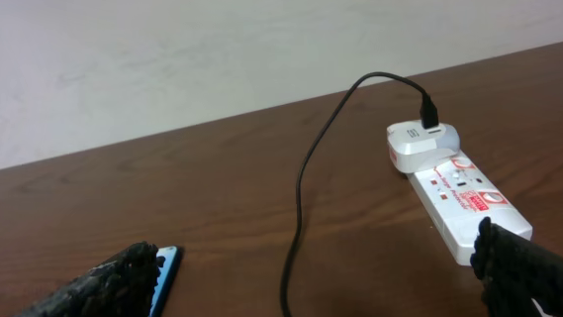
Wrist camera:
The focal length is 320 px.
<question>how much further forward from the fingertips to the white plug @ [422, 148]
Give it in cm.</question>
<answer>21.8</answer>
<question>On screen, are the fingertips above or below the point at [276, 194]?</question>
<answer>below</answer>
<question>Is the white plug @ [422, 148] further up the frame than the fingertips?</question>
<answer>yes</answer>
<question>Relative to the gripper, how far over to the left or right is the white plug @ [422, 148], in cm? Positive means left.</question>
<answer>-11.6</answer>
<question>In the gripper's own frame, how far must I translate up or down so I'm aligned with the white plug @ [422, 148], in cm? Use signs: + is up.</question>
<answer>-6.6</answer>
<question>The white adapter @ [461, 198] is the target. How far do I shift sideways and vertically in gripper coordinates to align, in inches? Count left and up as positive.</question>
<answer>[-5.5, -3.7]</answer>
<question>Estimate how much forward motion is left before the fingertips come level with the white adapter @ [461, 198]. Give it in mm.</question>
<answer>170</answer>
